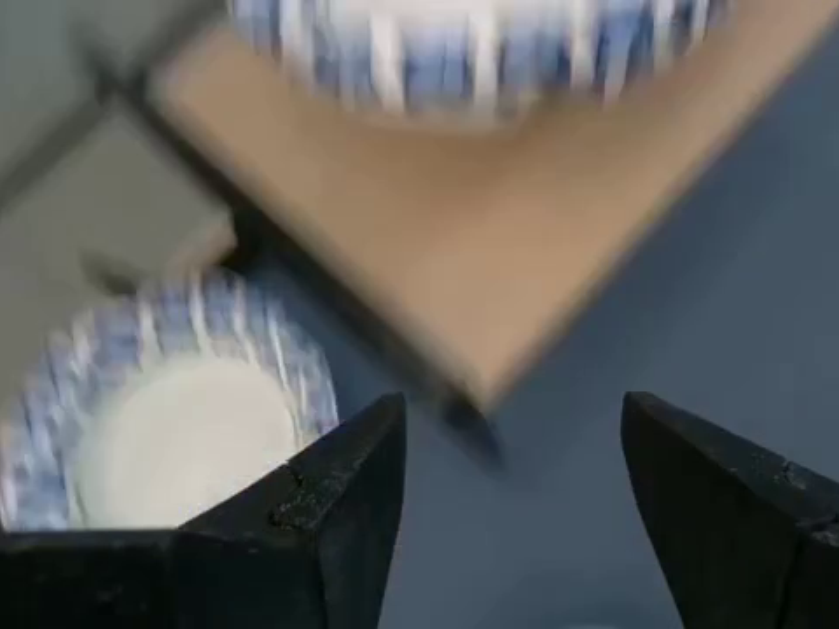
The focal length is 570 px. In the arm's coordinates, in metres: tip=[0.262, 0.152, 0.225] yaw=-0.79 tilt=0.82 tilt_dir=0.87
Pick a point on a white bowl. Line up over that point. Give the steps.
White bowl: pixel (159, 420)
Where the gripper would land: (522, 542)
Offset right in the picture: about -0.224 m
Offset up in the picture: about 0.073 m
Picture right, in the arm's axes = (cos(yaw), sin(yaw)) = (cos(-0.79), sin(-0.79)) = (0.704, -0.710)
Picture up, in the arm's axes = (-sin(yaw), cos(yaw)) = (0.710, 0.704)
Move = offset right * picture right + offset up * picture up = -0.224 * (0.704, -0.710) + 0.073 * (0.710, 0.704) = (-0.106, 0.210) m
Target = tip + move = (0.262, 0.152) + (-0.106, 0.210) = (0.156, 0.362) m
Distance to move = sqrt((-0.106)^2 + 0.210^2) = 0.235 m
Lined up already (within 0.02 m)? 0.235 >= 0.02, so no
